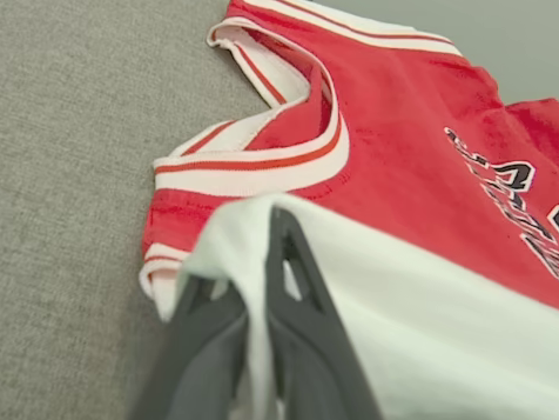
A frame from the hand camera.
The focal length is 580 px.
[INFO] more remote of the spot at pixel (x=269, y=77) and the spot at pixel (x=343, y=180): spot at pixel (x=269, y=77)
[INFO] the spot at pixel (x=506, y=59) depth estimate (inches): 31.7
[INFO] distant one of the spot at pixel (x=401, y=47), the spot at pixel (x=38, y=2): spot at pixel (x=401, y=47)
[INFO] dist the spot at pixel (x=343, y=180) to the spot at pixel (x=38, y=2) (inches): 6.5
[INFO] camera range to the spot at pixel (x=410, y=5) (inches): 29.3
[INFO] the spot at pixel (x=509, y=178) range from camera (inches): 13.3
